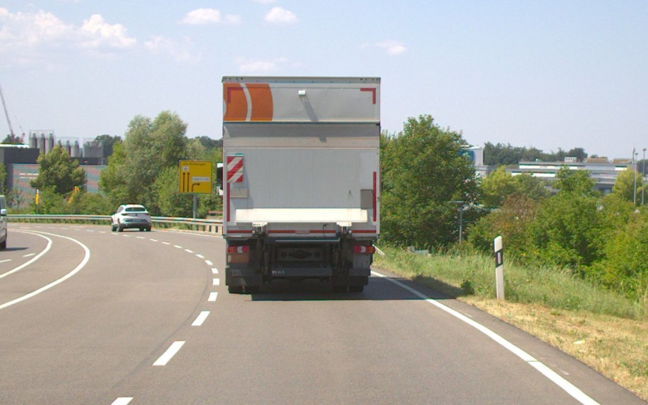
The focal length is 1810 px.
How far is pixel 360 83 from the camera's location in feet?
93.6

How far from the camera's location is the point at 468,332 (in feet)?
67.7

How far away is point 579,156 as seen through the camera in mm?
73942

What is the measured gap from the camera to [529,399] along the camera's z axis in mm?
13618

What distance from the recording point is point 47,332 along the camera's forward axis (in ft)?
69.2

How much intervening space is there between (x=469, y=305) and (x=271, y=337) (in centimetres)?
624

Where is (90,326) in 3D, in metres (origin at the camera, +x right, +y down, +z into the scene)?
(-2.82, 1.49, 21.92)

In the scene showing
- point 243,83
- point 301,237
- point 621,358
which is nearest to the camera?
point 621,358

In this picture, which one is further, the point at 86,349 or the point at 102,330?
the point at 102,330

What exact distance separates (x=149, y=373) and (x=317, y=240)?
648 inches

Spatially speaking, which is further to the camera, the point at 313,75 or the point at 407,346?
the point at 313,75

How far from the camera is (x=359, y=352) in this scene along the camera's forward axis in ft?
58.9

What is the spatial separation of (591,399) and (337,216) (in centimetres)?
1502

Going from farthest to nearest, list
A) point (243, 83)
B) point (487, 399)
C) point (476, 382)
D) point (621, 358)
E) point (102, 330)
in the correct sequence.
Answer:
1. point (243, 83)
2. point (102, 330)
3. point (621, 358)
4. point (476, 382)
5. point (487, 399)

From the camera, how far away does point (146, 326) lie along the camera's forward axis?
22042mm

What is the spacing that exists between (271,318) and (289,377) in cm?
775

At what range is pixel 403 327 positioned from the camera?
69.4 feet

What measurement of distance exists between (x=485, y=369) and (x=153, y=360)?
323 cm

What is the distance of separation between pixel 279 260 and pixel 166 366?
1249 cm

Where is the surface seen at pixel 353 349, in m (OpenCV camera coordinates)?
(0.30, 1.49, 18.43)

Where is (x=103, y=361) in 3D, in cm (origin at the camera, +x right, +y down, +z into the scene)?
(-210, 151, 1723)

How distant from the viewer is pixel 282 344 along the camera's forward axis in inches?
756

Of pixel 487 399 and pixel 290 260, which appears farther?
pixel 290 260
